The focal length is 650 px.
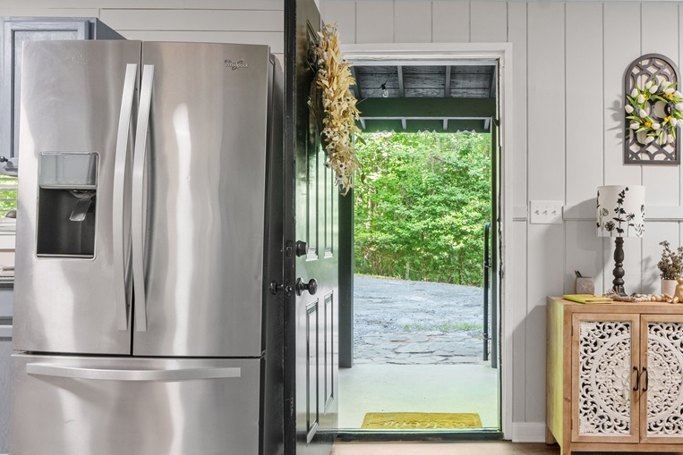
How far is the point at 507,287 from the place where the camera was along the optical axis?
360cm

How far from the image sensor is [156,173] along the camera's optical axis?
94.2 inches

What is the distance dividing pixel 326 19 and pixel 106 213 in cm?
187

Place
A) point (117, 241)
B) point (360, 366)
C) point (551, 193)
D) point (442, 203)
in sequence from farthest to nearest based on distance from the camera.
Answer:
point (442, 203) → point (360, 366) → point (551, 193) → point (117, 241)

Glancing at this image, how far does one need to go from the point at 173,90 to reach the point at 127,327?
88 cm

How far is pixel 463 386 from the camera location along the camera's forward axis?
5.24 m

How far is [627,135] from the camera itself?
142 inches

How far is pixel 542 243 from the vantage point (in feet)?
11.8

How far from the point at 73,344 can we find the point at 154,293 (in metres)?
0.37

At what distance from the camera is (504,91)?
12.0 feet

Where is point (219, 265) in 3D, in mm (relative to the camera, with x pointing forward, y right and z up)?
(2393, -447, -142)

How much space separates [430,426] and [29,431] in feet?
7.55

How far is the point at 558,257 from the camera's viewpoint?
11.8 feet

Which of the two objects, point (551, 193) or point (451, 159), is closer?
point (551, 193)

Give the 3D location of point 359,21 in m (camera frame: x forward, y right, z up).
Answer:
(3.67, 0.10, 1.15)

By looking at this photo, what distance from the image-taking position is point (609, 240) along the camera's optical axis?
11.8 feet

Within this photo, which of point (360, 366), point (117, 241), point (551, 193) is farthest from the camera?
point (360, 366)

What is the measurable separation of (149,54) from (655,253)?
9.23 feet

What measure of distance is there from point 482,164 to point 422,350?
2.81 meters

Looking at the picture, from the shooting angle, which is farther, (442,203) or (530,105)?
(442,203)

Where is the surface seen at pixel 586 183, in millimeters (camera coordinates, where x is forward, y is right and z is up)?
(3609, 1353, 241)

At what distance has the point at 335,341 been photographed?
11.5ft
